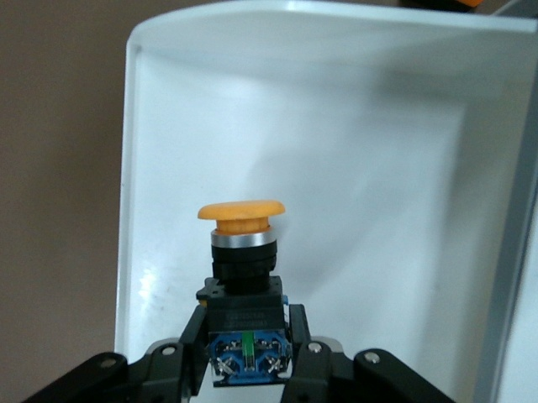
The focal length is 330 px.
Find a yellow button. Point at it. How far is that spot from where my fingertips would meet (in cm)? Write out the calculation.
Where the fingertips would meet: at (249, 321), depth ≈ 16.4 cm
Yellow button: at (238, 217), depth ≈ 14.7 cm
Ahead = object depth - fingertip depth = 14.7 - 16.4 = -1.7 cm
Right of the fingertips ≈ -0.4 cm
Down from the fingertips ≈ -5.3 cm
Total distance = √(ahead² + right² + down²) = √((-1.7)² + (-0.4)² + (-5.3)²) = 5.6 cm
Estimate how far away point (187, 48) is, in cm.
22.0
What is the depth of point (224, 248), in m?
0.147
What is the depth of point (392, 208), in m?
0.239
